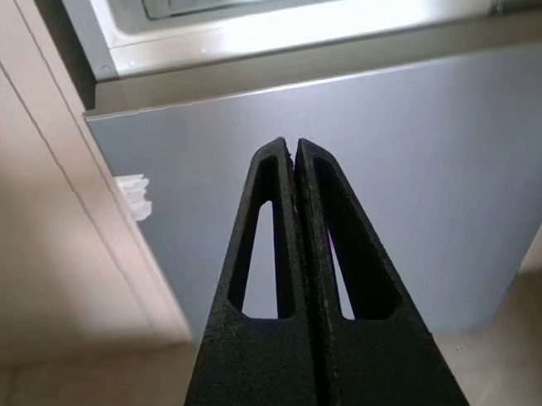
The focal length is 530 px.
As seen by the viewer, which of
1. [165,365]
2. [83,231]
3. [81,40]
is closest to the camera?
[81,40]

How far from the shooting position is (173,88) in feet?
1.958

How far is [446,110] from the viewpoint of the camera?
0.644 m

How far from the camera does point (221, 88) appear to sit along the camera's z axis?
1.937 feet

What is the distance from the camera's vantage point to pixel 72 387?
3.952 ft

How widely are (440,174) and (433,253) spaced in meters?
0.202

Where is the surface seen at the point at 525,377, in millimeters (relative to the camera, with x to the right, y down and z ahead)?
(519, 356, 1142)

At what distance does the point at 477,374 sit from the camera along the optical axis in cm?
115.6

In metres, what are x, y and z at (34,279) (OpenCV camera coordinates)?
(-0.432, 0.138, 0.966)

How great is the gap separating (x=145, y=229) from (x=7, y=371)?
0.747m

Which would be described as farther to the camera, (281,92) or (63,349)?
(63,349)

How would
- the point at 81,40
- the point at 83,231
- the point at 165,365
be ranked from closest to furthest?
the point at 81,40
the point at 83,231
the point at 165,365

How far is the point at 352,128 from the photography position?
64.6 centimetres

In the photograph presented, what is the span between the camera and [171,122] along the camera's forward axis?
601 mm

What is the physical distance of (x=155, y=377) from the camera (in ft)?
3.928

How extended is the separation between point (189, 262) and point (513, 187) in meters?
0.486

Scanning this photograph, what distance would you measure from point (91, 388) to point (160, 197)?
0.698 metres

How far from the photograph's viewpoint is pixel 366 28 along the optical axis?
1.997 ft

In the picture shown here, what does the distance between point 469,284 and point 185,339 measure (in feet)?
1.979

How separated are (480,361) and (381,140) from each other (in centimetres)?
71.5

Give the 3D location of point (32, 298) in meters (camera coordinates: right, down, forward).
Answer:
(-0.457, 0.183, 1.017)

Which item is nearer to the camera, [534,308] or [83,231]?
[83,231]
